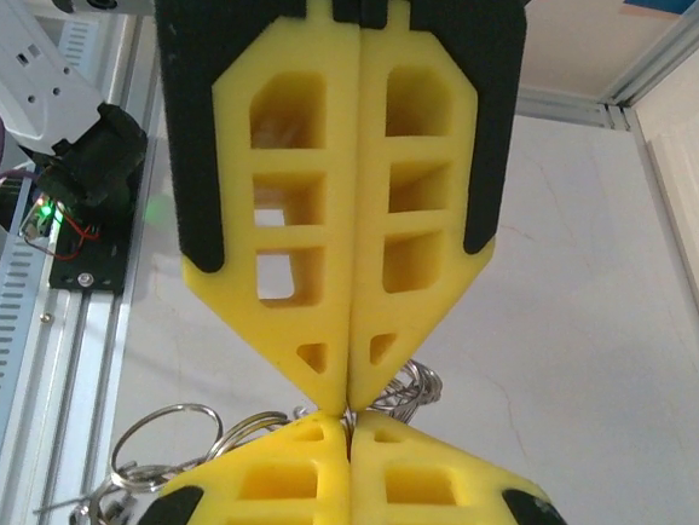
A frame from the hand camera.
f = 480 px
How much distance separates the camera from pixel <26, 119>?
Roughly 13.4 in
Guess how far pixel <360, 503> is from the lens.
Roughly 2.4 in
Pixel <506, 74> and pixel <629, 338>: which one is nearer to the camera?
Pixel <506, 74>
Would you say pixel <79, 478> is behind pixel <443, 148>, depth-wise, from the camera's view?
Yes
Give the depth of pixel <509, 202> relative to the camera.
Roughly 25.4 in
